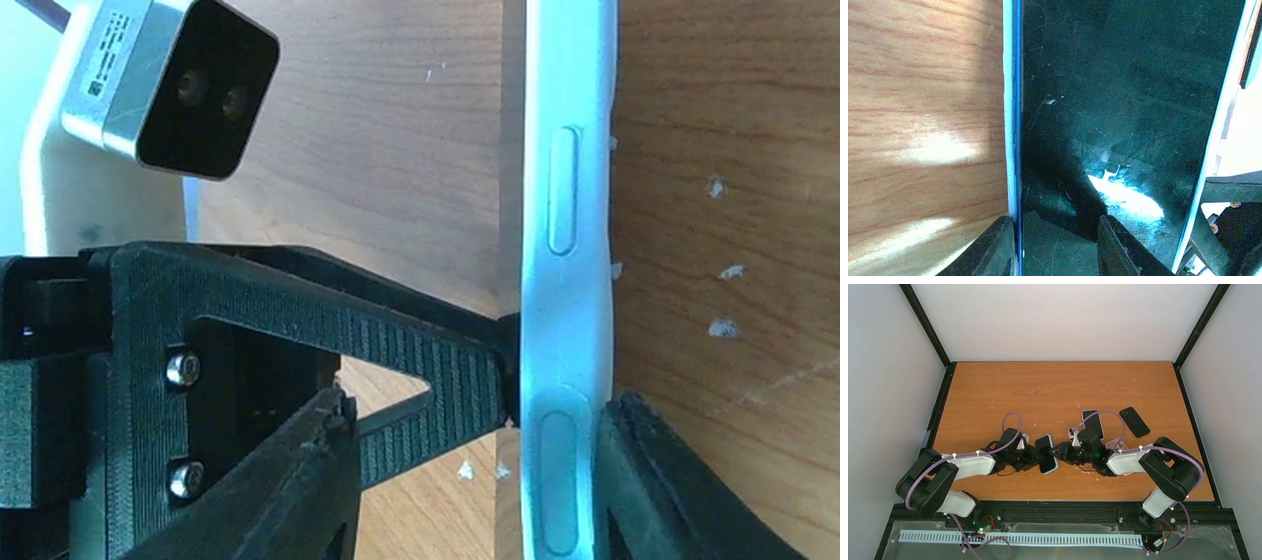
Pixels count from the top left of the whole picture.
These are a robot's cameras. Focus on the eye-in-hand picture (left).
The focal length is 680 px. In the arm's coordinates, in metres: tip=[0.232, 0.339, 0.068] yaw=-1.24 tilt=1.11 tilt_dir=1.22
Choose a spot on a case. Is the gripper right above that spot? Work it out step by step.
Case: at (566, 122)
Spot straight below the gripper: (743, 378)
Gap right in the image ≈ 0.014 m, ignoring height (the point only appears left of the landing spot because of the viewpoint)
Gap up in the image ≈ 0.041 m
Image right, in the arm's axes = (cos(yaw), sin(yaw)) = (cos(-1.24), sin(-1.24)) = (0.325, -0.946)
Image up, in the arm's axes = (-sin(yaw), cos(yaw)) = (0.946, 0.325)
Move = gap right × image right + gap up × image up = 0.014 × (0.325, -0.946) + 0.041 × (0.946, 0.325) = (0.043, 0.000) m
Target = tip + move = (0.232, 0.339) + (0.043, 0.000) = (0.275, 0.339) m
Length of the move = √(0.043² + 0.000²) = 0.043 m
Lined up (within 0.02 m)? 0.043 ≥ 0.02, so no
